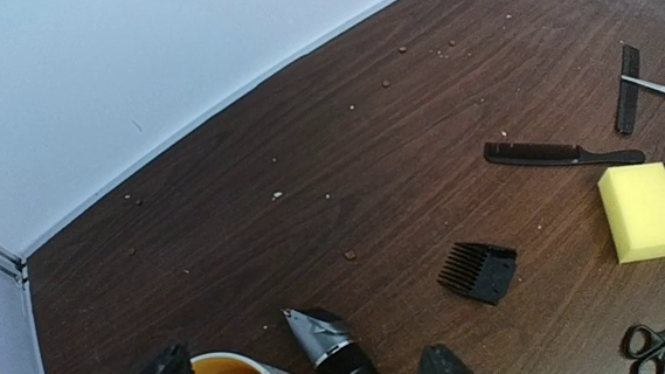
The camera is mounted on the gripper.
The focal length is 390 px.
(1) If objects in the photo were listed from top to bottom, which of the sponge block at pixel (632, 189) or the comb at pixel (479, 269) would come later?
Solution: The comb
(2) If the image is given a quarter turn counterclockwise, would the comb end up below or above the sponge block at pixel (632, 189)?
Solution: Below
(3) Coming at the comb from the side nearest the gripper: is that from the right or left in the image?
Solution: Left
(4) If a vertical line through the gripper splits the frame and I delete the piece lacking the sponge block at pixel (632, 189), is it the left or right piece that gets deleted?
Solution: Left
